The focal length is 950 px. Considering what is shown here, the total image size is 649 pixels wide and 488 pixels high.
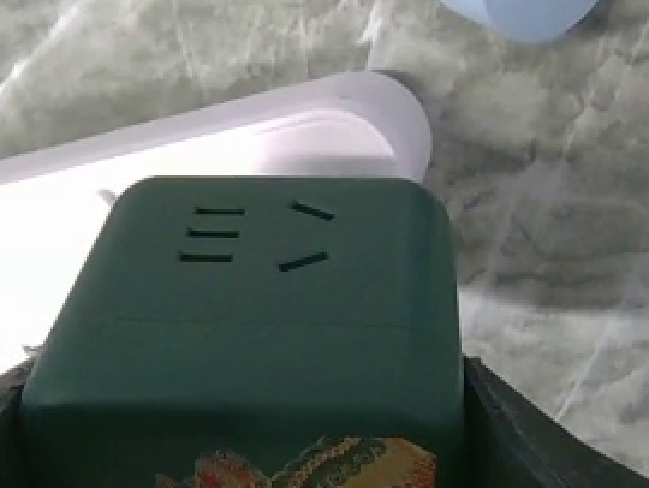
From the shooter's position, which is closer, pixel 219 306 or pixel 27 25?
pixel 219 306

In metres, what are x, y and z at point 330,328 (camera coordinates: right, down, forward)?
(0.001, 0.011, 0.123)

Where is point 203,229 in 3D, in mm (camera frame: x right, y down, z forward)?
(-18, -2, 142)

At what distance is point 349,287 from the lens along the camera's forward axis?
0.13 m

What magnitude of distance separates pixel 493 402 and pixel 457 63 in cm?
9.6

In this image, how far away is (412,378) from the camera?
0.12 m

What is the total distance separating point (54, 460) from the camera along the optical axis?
0.384 ft

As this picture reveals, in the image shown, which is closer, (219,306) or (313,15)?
(219,306)

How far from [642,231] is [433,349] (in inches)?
3.53

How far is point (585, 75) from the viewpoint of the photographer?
18.8 centimetres

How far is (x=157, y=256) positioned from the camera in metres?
0.14

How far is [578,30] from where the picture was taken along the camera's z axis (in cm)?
18.6

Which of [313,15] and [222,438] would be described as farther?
[313,15]

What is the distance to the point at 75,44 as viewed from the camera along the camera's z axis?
0.24 meters

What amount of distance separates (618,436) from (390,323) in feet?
0.35

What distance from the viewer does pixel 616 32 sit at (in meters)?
0.18

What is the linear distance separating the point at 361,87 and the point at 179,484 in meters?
0.10

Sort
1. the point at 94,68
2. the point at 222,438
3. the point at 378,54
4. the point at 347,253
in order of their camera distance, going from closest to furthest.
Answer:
the point at 222,438, the point at 347,253, the point at 378,54, the point at 94,68

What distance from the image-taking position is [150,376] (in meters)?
0.12

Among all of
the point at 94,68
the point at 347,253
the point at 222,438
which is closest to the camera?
the point at 222,438

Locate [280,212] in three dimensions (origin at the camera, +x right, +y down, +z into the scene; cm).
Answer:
(-0.7, -0.5, 14.6)
